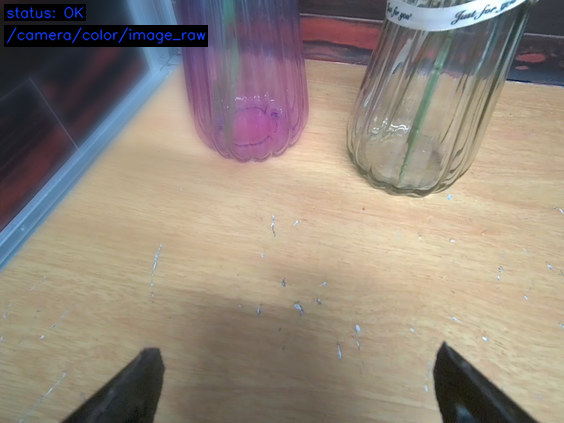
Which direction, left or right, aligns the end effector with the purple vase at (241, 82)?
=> Left.
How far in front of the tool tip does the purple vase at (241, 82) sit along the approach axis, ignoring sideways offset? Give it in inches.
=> 6.3in.
